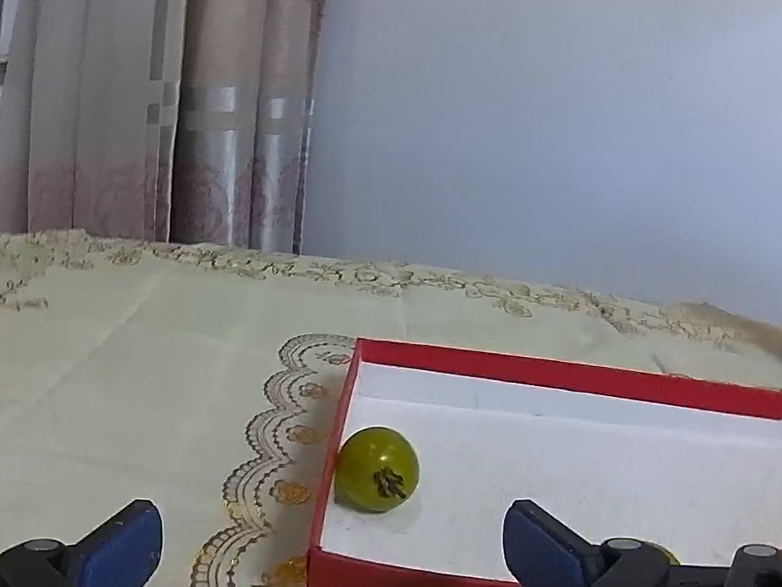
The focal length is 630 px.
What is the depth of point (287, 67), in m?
1.055
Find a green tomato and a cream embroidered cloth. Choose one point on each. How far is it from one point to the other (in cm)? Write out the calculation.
Green tomato: pixel (378, 465), depth ~ 24.4 cm
Cream embroidered cloth: pixel (3, 389), depth ~ 31.4 cm
Gap across the image ~ 20.4 cm
Depth gap = 31.4 - 24.4 = 7.0 cm
Distance = sqrt(gap across the image**2 + depth gap**2) = sqrt(20.4**2 + 7.0**2) = 21.6 cm
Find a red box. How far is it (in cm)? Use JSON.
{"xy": [633, 435], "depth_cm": 33.7}
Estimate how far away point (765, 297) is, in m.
0.993
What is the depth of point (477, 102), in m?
1.137
